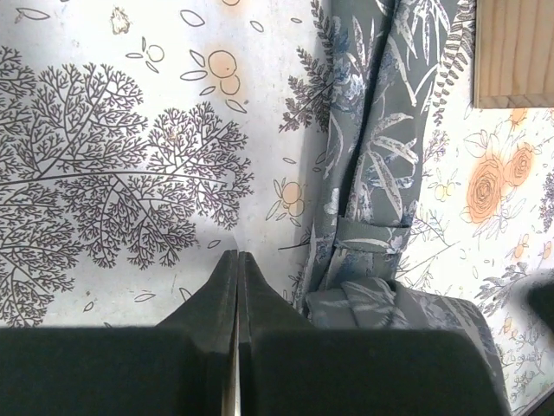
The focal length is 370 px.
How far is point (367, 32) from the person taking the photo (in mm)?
156

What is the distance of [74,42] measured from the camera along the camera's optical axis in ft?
0.35

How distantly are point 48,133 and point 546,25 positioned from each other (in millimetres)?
218

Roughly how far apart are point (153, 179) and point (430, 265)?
0.18 m

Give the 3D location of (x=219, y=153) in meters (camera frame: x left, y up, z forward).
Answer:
(0.022, 0.020, 0.140)

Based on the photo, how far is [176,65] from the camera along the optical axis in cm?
12.5

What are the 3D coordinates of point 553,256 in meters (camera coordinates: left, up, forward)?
(-0.231, -0.040, 0.330)

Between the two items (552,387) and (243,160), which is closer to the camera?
(243,160)

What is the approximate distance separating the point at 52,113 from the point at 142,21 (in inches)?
1.62

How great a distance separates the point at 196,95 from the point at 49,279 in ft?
0.26

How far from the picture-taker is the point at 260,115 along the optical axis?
5.78 inches

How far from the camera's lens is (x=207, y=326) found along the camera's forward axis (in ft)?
0.25

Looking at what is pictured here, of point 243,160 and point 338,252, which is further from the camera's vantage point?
point 338,252

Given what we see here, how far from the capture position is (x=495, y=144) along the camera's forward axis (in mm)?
246

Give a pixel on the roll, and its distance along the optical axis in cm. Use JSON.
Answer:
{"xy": [396, 305], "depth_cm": 15.7}

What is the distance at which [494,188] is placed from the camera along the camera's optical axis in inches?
10.07

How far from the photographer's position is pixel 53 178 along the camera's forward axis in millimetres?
110

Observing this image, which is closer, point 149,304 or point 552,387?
point 149,304
